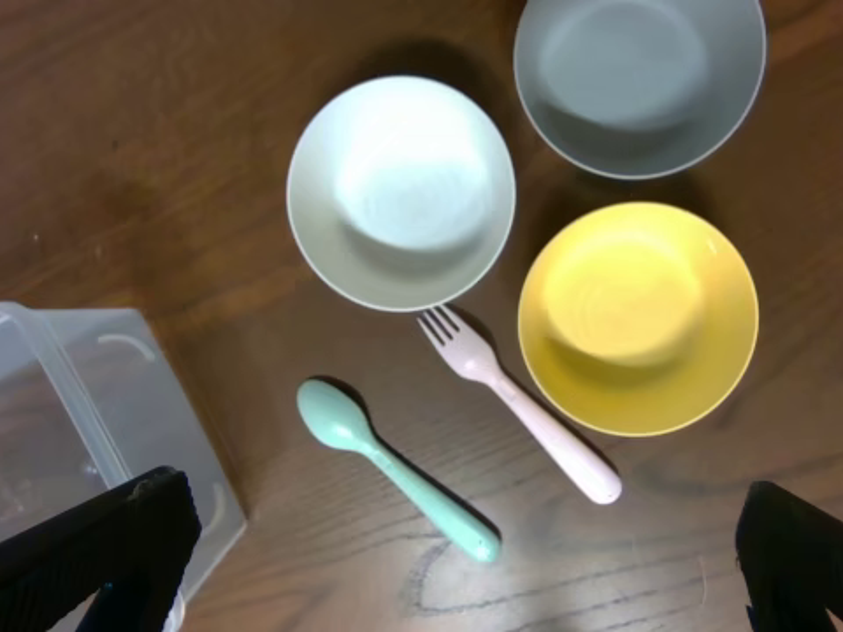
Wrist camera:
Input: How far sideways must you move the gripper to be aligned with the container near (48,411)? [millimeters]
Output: For the fingers to line up with the container near (48,411), the hand should shift 274 millimeters to the left.
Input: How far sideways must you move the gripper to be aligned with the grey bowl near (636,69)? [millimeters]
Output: For the fingers to line up with the grey bowl near (636,69), the hand should shift 98 millimeters to the right.
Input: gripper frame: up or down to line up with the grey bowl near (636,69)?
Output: In the tool frame, pointing straight at the grey bowl near (636,69) requires the gripper to move up.
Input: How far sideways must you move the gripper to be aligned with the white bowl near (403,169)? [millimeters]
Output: For the fingers to line up with the white bowl near (403,169), the hand should shift 35 millimeters to the left.
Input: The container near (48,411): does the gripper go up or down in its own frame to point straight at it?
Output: For pointing at the container near (48,411), the required vertical shift in the gripper's frame is down.
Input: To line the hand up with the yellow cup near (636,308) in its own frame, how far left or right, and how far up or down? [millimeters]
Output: The alignment correction needed for the yellow cup near (636,308) in the end effector's frame is 101 millimeters to the right and 63 millimeters down.
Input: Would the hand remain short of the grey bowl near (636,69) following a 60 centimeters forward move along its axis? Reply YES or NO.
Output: NO
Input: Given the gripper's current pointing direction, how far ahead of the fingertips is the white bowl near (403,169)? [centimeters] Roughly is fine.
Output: Only counting the approach direction, the white bowl near (403,169) is forward of the fingertip plane by 27 centimeters.
